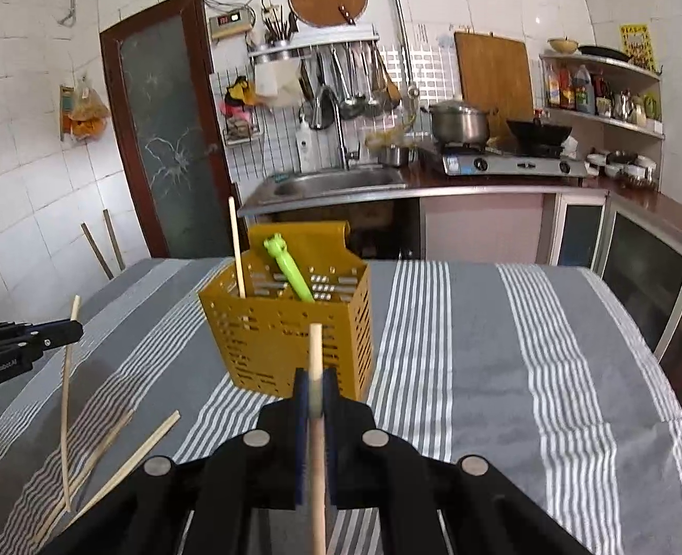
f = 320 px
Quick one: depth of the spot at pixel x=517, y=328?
374 millimetres

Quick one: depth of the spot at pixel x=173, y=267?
641 millimetres

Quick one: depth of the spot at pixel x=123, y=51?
1128 millimetres

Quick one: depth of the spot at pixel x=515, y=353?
337 millimetres

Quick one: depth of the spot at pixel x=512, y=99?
1316 millimetres

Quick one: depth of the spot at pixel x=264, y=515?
207 millimetres

